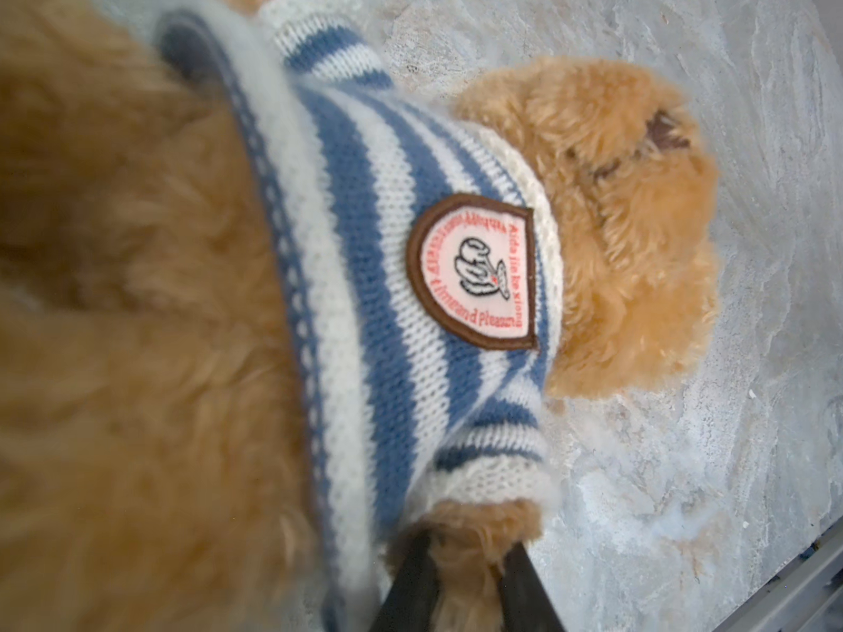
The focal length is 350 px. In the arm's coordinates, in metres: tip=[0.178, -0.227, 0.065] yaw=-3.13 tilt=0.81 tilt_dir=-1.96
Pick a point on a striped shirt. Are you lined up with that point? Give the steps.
Striped shirt: at (424, 409)
Going straight down, the gripper lands at: (461, 540)
Gap right in the image ≈ -0.018 m
Gap up in the image ≈ 0.030 m
Image right, in the arm's axes = (cos(yaw), sin(yaw)) = (cos(-3.13), sin(-3.13)) = (-1.000, -0.012)
Image up, in the arm's axes = (-sin(yaw), cos(yaw)) = (0.012, -1.000)
Move = gap right · image right + gap up · image up = -0.018 · (-1.000, -0.012) + 0.030 · (0.012, -1.000) = (0.018, -0.030) m
Target = tip + move = (0.178, -0.227) + (0.018, -0.030) = (0.196, -0.257) m
Distance to move = √(0.018² + (-0.030)²) = 0.035 m
Lined up (within 0.02 m)? 0.035 ≥ 0.02, so no
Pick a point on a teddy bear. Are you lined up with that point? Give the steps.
Teddy bear: at (413, 246)
Going straight down, the gripper lands at: (461, 540)
Gap right in the image ≈ -0.023 m
Gap up in the image ≈ 0.062 m
Image right, in the arm's axes = (cos(yaw), sin(yaw)) = (cos(-3.13), sin(-3.13)) = (-1.000, -0.012)
Image up, in the arm's axes = (-sin(yaw), cos(yaw)) = (0.012, -1.000)
Move = gap right · image right + gap up · image up = -0.023 · (-1.000, -0.012) + 0.062 · (0.012, -1.000) = (0.024, -0.062) m
Target = tip + move = (0.178, -0.227) + (0.024, -0.062) = (0.202, -0.289) m
Distance to move = √(0.024² + (-0.062)²) = 0.066 m
Lined up (within 0.02 m)? 0.066 ≥ 0.02, so no
